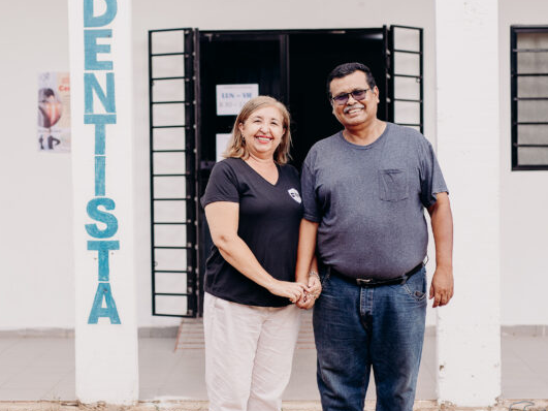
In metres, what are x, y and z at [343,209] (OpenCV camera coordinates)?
(0.31, 0.02, 4.27)

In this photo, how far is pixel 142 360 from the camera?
7.10m

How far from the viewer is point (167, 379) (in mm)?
6480

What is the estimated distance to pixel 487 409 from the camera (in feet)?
19.2

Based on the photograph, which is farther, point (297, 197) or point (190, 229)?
point (190, 229)

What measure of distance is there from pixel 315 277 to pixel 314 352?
119 inches

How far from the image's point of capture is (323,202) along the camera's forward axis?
4323 millimetres

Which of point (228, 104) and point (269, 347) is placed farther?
point (228, 104)

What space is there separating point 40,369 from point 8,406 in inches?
38.2

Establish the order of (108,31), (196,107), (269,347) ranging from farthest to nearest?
1. (196,107)
2. (108,31)
3. (269,347)

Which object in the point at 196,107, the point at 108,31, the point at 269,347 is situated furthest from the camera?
the point at 196,107

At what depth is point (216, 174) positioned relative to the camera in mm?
4229

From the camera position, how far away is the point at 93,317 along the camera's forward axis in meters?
5.84

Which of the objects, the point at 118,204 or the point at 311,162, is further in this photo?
the point at 118,204

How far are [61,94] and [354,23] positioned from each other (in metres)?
2.54

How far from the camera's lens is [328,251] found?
4.32 meters

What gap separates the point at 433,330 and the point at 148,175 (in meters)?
2.75

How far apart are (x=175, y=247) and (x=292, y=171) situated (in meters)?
3.56

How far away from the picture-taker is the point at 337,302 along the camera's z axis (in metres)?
4.34

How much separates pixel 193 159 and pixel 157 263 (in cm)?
97

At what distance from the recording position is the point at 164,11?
799 centimetres

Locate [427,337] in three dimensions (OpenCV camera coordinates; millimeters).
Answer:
(1283, 1100, 8053)

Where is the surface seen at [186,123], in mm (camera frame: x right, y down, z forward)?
(-725, -678, 7833)
